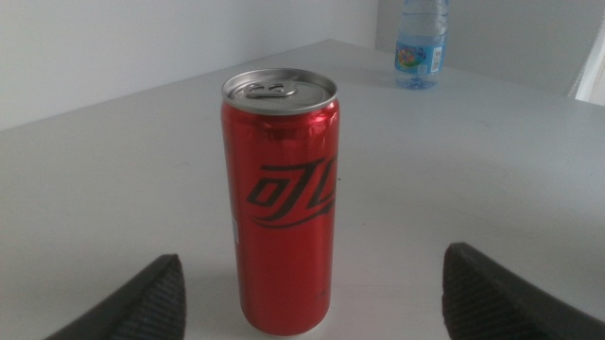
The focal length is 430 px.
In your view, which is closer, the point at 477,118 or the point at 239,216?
the point at 239,216

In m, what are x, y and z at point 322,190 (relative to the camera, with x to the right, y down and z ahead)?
(0.010, 0.010, 0.202)

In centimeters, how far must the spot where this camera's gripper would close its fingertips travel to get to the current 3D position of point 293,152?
7.1

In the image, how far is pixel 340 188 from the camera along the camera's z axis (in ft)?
1.292

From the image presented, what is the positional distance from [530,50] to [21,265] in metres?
0.765

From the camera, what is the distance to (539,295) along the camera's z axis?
0.087 m

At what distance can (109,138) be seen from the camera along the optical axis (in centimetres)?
48.4

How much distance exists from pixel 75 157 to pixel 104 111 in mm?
119

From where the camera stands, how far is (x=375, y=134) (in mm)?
487

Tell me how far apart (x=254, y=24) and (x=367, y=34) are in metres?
0.301

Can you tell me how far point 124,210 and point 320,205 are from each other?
226 millimetres

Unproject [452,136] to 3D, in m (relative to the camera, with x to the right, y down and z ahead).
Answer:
(0.169, -0.038, 0.482)

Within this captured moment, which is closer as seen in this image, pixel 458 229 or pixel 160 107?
pixel 458 229

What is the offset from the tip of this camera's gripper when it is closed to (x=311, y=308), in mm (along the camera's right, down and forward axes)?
(2, 50, 131)

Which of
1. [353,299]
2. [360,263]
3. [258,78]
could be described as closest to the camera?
[258,78]

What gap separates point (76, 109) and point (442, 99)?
479mm

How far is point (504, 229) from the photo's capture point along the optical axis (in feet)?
1.126

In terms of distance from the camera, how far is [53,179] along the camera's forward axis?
1.338 ft

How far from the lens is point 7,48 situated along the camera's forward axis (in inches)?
18.78

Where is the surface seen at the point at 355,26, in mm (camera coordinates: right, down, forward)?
(109, -289, 866)

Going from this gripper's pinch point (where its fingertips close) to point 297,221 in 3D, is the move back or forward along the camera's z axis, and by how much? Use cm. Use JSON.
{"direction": "forward", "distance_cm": 8.3}

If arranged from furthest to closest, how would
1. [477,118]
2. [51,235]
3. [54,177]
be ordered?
[477,118] → [54,177] → [51,235]

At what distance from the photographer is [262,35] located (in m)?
0.715

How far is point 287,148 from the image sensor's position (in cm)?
17.7

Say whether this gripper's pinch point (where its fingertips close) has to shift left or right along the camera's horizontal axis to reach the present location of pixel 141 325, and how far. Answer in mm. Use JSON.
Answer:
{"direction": "left", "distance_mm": 38}

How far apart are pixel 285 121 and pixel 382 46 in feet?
2.635
